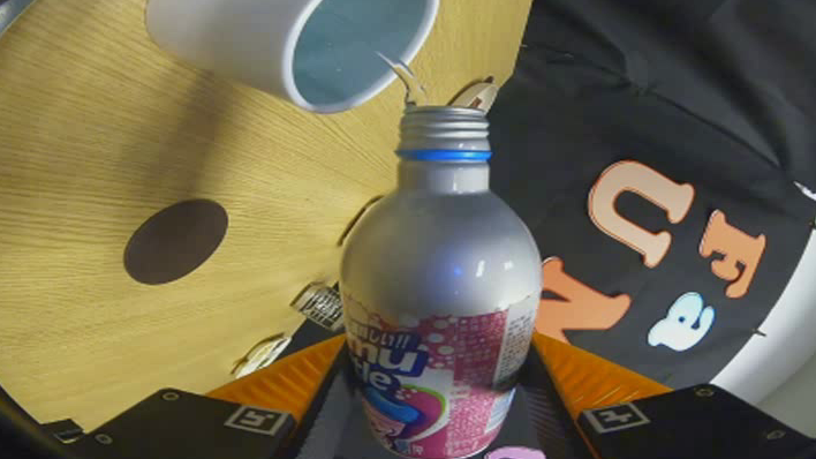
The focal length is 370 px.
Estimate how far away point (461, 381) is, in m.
0.106
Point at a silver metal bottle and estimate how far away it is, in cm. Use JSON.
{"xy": [440, 262], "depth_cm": 10.0}
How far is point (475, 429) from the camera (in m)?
0.119
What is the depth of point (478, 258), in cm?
10.1
